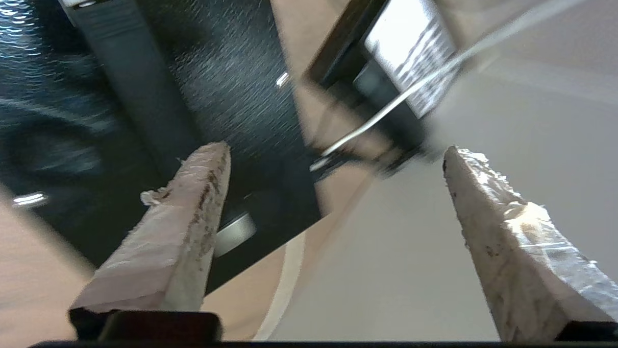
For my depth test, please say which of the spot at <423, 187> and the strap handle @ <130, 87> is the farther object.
The spot at <423, 187>
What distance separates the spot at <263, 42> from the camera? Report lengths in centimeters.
19.9 cm
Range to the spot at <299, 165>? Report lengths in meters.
0.257 m
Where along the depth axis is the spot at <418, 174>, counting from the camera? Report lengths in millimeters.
498 mm
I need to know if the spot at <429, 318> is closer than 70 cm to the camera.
Yes
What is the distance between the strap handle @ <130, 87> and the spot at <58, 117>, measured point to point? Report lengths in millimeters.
36 mm
